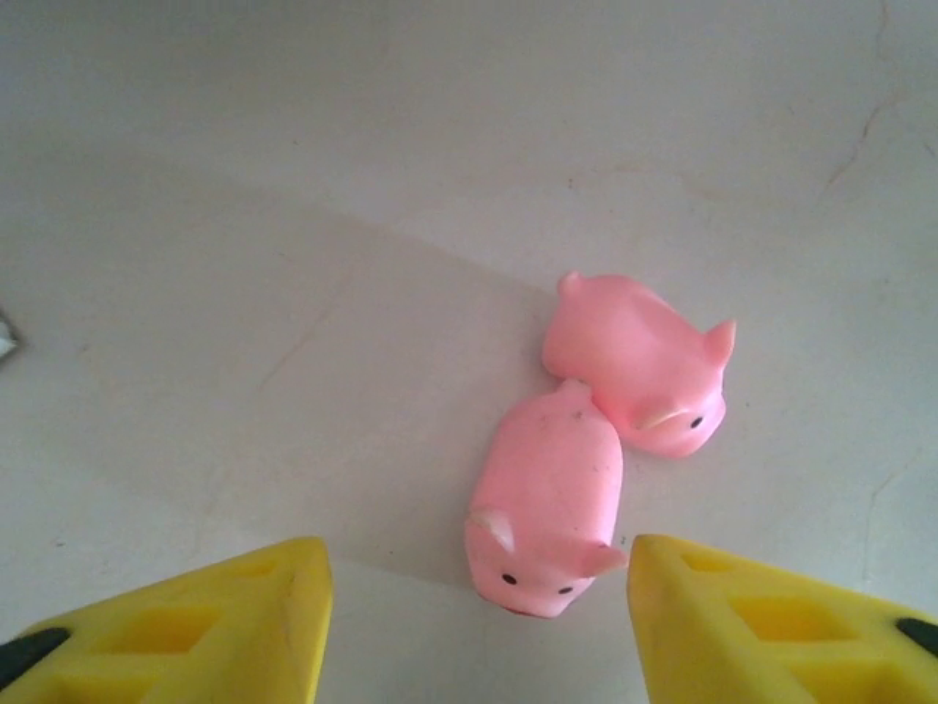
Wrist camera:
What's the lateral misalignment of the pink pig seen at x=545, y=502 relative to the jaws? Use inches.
My estimate is 0.5 inches to the right.

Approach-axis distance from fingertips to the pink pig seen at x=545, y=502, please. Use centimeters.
2.0 centimeters more.

